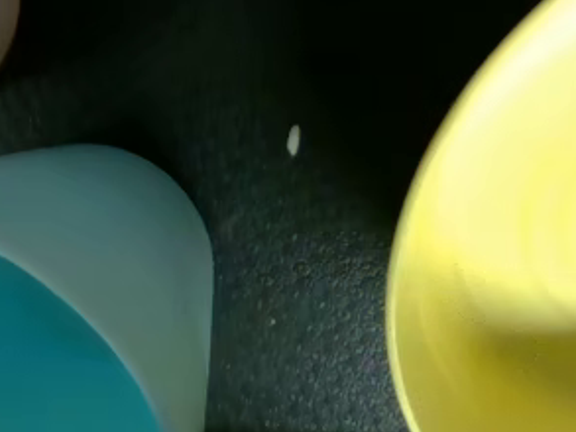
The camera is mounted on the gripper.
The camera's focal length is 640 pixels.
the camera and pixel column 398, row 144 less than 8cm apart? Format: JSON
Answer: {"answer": false}
